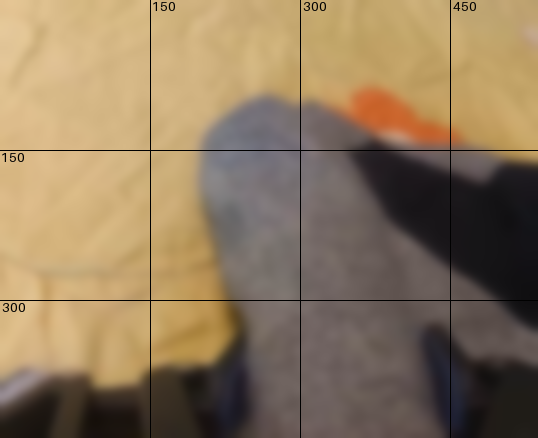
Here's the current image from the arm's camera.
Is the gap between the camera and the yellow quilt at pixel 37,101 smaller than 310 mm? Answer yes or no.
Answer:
Yes.
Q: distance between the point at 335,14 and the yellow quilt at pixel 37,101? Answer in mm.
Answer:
Best guess: 207 mm.
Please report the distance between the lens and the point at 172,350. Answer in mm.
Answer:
156 mm or so.
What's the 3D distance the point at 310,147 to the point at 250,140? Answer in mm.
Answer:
That's roughly 19 mm.
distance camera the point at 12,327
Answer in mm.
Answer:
146 mm, roughly.
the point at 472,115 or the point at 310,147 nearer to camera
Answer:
Looks like the point at 310,147.
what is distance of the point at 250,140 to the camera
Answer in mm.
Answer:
167 mm, roughly.
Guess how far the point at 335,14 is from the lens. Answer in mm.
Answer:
It's roughly 330 mm from the lens.
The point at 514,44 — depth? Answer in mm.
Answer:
It's about 387 mm away.
